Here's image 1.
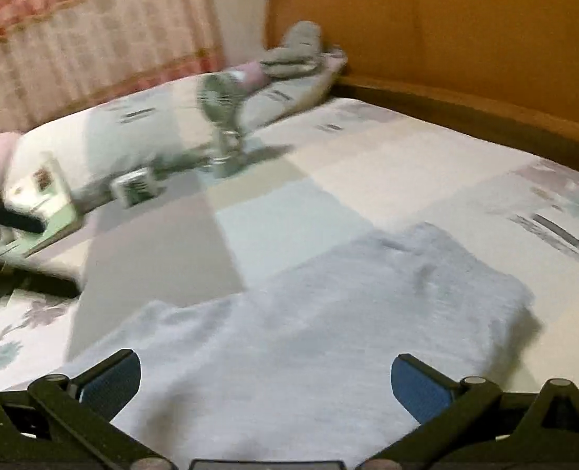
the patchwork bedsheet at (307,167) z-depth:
0.69m
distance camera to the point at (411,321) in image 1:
0.31m
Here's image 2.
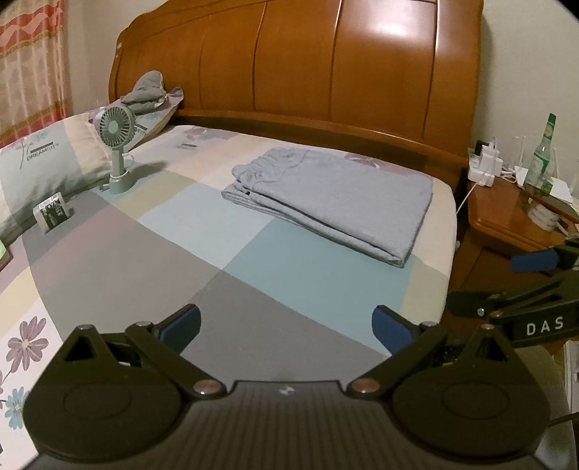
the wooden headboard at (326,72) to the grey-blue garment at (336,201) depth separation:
0.17m
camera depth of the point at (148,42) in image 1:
2.22m
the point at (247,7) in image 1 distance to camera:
2.38m
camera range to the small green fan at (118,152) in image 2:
0.52m
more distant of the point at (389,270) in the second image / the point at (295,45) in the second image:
the point at (295,45) in the second image
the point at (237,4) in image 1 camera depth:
2.36m
